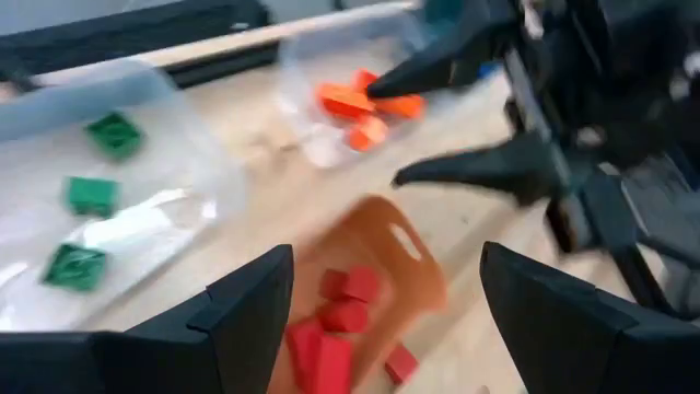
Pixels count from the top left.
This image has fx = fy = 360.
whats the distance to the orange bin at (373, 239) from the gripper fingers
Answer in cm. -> 30.7 centimetres.
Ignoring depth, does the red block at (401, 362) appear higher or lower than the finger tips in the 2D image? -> Lower.
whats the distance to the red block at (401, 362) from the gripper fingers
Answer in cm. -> 33.6 centimetres.
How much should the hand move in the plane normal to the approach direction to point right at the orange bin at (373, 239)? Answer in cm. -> 1.3 centimetres to the right / 12.8 centimetres down.
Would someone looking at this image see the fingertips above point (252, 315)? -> Yes.
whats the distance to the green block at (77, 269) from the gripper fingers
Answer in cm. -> 28.2 centimetres.
